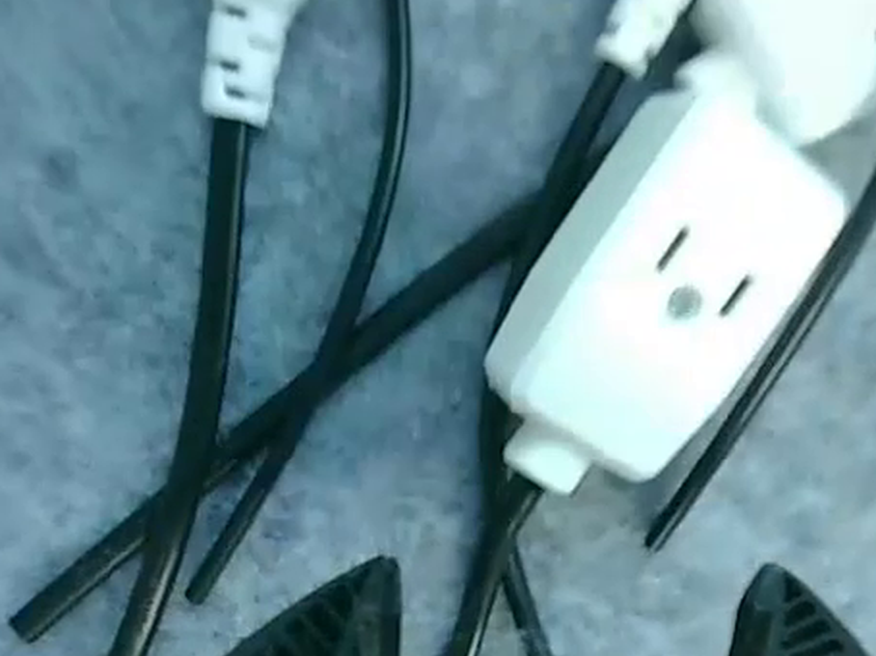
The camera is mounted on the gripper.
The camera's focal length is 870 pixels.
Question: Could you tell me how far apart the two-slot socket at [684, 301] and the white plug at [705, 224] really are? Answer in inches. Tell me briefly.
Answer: Estimated: 0.4 inches.

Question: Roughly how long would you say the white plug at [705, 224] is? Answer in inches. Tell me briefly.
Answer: Around 2.1 inches long.

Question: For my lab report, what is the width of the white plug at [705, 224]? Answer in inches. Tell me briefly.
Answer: 1.3 inches wide.

